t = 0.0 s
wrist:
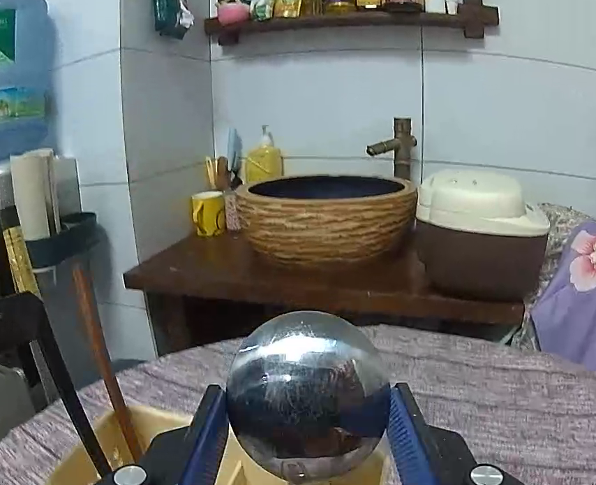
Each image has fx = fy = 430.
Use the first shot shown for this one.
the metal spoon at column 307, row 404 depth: 107 millimetres
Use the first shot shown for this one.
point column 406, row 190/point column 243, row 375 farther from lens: Point column 406, row 190
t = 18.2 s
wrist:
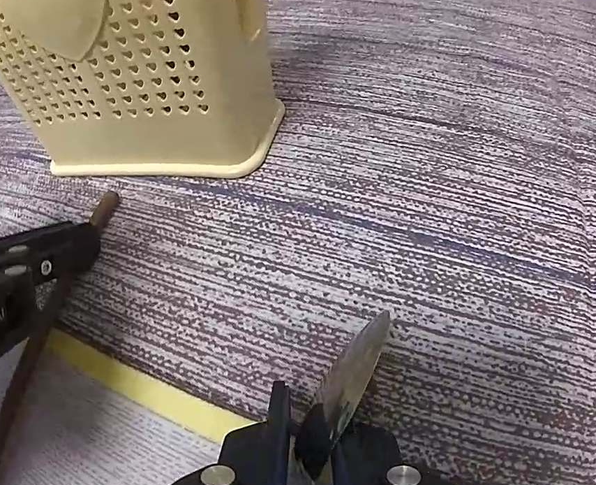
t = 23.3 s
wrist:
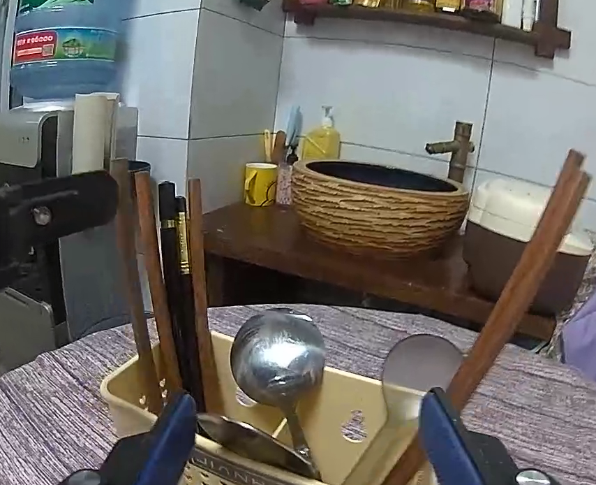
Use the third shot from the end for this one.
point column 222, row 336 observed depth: 1026 millimetres
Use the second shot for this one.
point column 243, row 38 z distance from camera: 157 millimetres
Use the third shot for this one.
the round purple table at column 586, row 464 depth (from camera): 303 millimetres
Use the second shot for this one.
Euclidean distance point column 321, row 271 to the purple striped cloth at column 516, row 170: 104 millimetres
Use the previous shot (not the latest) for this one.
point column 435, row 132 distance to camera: 197 millimetres
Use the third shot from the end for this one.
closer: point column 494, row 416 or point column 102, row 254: Point column 494, row 416
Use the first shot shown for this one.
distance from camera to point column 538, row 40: 890 millimetres
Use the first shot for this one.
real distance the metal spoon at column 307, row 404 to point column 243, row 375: 20 millimetres
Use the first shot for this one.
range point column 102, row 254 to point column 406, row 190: 701 millimetres
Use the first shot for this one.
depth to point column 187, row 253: 966 millimetres
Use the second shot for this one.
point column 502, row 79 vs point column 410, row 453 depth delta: 116 millimetres
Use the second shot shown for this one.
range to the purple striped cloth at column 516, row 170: 177 millimetres
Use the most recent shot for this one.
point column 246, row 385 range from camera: 194 millimetres
